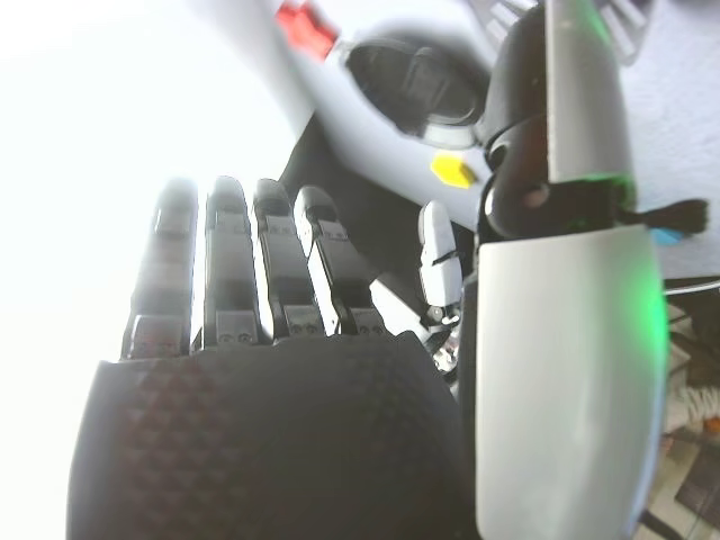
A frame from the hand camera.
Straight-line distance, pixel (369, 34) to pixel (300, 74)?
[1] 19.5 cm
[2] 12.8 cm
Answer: 1
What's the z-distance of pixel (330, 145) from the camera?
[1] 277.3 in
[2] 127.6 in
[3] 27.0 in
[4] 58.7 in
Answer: 3
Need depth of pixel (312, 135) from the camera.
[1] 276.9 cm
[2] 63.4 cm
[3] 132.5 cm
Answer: 2
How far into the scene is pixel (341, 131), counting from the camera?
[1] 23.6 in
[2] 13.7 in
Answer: 1
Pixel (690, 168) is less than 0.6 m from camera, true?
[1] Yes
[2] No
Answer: 1
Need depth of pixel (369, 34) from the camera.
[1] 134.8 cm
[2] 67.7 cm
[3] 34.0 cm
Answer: 3
